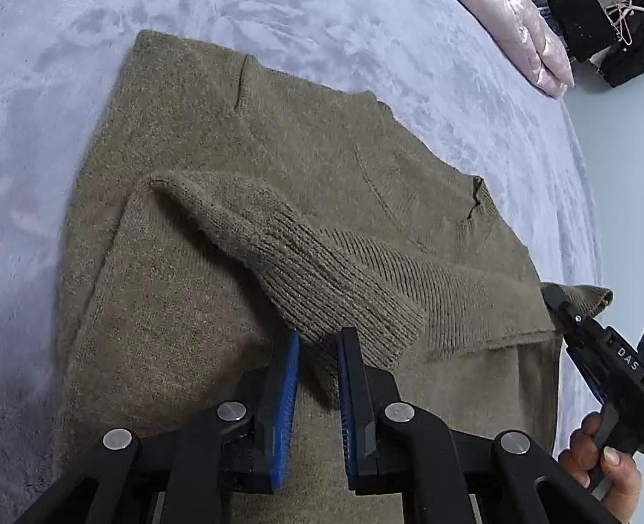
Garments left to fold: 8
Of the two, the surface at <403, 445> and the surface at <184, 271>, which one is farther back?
the surface at <184, 271>

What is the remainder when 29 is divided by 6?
Five

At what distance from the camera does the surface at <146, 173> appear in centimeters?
12.3 cm

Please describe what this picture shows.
A partly folded knit garment lies on a soft, pale fabric surface, with a black gripper in the foreground and a hand holding another black device at the right.

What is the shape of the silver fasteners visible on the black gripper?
Round

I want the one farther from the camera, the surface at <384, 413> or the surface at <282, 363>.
the surface at <282, 363>

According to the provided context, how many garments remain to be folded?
8 garments

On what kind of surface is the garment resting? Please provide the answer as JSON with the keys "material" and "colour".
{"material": "soft, plush fabric", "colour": "pale greyish lavender"}

